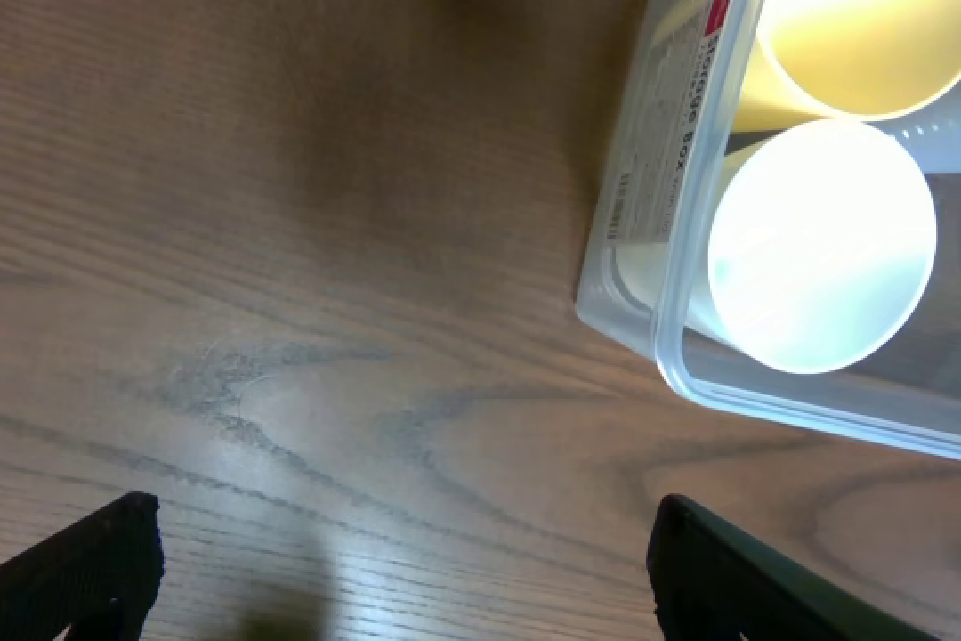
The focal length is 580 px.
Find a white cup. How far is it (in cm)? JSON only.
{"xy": [814, 269], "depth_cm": 18.5}
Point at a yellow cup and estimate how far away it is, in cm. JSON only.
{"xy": [853, 59], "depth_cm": 19.2}
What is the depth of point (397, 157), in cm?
24.7
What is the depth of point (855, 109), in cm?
17.7
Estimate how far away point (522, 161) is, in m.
0.253
